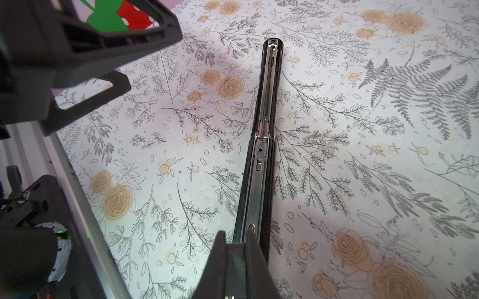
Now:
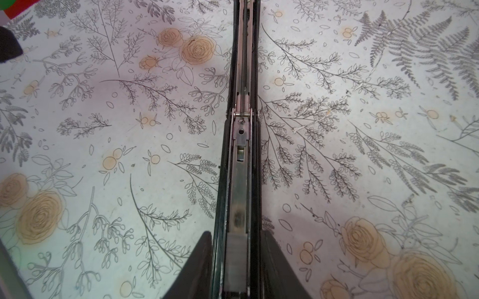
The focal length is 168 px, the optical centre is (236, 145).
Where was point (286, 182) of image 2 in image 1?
[292, 195]
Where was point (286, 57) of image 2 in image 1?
[299, 96]
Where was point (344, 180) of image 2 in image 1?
[339, 198]
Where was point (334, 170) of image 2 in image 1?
[332, 189]
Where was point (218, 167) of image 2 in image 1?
[240, 177]
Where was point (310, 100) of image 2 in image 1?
[316, 132]
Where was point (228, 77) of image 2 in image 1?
[252, 109]
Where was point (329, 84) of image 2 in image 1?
[333, 120]
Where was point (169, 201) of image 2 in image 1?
[203, 200]
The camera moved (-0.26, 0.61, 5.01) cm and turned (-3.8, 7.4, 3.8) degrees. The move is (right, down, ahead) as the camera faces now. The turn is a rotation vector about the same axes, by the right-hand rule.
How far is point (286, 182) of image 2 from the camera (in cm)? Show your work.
Match in image 1: (292, 195)
Lens distortion: small
With the camera's turn undone = (292, 195) rotated by (3.8, -7.4, -3.8) degrees = (271, 179)
Parallax in x = 271 - 286 = -15 px
Pixels from centre = 271 - 236 = 35 px
Depth = (focal length * move right - pixels from centre * move ahead) / parallax = (168 * (-0.26) - 35 * 5.01) / (-15) = (-43.68 - 175.35) / (-15) = -219.03 / (-15) = 14.6 cm
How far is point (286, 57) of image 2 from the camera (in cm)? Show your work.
Match in image 1: (299, 96)
Lens distortion: small, but non-square pixels can throw off triangulation
Estimated depth: about 17.7 cm
